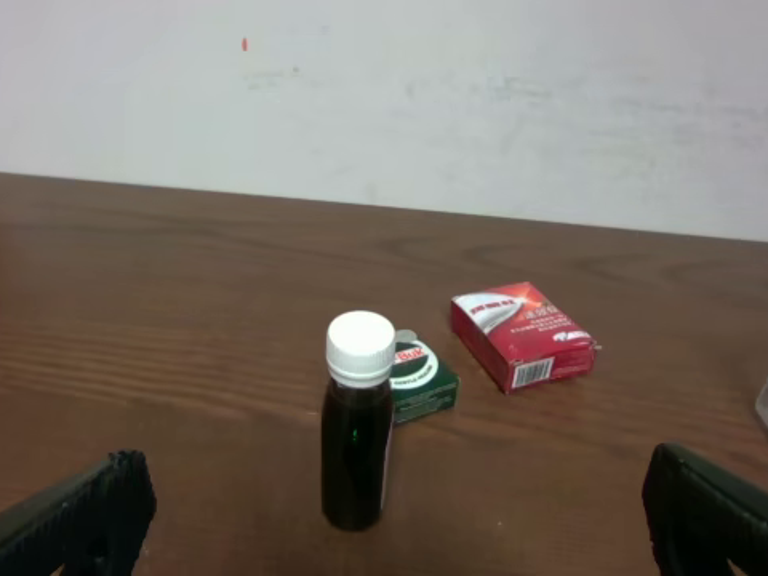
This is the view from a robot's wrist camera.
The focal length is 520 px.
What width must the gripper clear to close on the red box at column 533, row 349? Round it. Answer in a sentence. To grasp the red box at column 533, row 349, the gripper must open about 8 centimetres.
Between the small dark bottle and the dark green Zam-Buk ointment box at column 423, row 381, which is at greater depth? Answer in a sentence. Of the pair the small dark bottle and the dark green Zam-Buk ointment box at column 423, row 381, the one farther out is the dark green Zam-Buk ointment box.
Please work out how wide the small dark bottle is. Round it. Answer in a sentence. The span of the small dark bottle from edge to edge is 3 centimetres.
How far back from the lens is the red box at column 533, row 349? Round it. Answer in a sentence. The camera is separated from the red box at column 533, row 349 by 35 centimetres.
